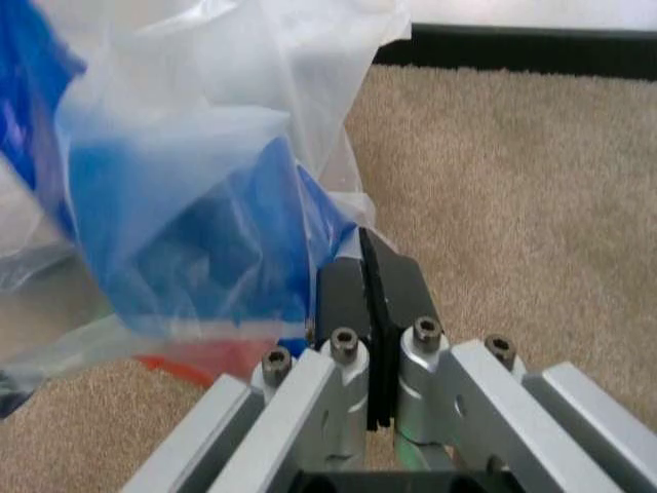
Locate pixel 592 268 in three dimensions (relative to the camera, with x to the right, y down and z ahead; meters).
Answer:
(0.291, 0.016, 0.357)

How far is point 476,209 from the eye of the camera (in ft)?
1.308

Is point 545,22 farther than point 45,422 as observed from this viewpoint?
Yes

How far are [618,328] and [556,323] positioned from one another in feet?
0.188

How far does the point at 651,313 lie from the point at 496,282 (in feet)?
0.484

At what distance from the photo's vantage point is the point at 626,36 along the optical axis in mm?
421

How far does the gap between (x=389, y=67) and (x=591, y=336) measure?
355mm

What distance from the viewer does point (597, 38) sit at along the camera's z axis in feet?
1.397

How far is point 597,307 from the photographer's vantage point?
339 millimetres

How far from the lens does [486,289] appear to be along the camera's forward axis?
1.170 feet

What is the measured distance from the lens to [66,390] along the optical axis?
1.149ft

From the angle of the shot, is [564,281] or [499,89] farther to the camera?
[499,89]

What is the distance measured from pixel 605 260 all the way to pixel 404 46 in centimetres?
31.4

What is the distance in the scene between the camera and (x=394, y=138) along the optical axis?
1.467ft

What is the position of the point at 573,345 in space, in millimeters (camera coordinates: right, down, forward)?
(246, 72, 326)

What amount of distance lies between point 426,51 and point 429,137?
0.327ft

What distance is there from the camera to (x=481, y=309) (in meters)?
0.348

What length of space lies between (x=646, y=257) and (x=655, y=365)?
94 mm

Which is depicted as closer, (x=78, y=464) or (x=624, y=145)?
(x=78, y=464)

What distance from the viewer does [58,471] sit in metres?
0.320

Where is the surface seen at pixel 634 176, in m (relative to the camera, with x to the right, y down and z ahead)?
(0.376, -0.066, 0.398)
